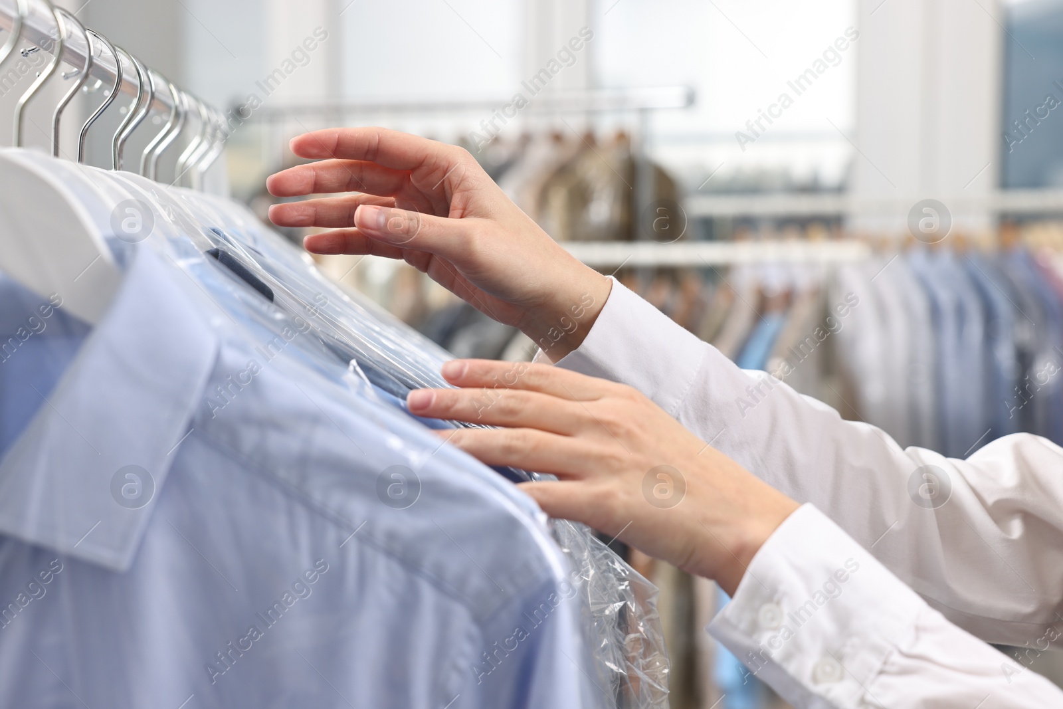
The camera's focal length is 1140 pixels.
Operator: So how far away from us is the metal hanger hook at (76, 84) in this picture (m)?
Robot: 0.51 metres
